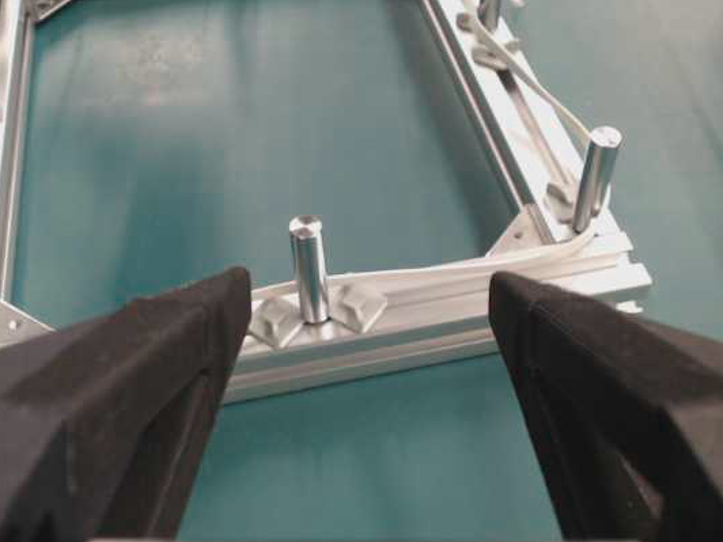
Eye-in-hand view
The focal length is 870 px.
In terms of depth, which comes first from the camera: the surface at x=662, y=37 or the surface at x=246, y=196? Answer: The surface at x=246, y=196.
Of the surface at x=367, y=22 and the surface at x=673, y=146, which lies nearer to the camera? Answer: The surface at x=673, y=146.
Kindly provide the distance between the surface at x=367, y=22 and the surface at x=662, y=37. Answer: 0.180 metres.
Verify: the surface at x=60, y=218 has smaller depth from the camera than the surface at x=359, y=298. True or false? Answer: False.
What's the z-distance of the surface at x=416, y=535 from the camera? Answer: 0.321 metres.
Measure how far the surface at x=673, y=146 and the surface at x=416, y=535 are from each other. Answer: 0.258 metres.
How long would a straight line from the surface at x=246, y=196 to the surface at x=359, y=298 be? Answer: 0.123 metres.
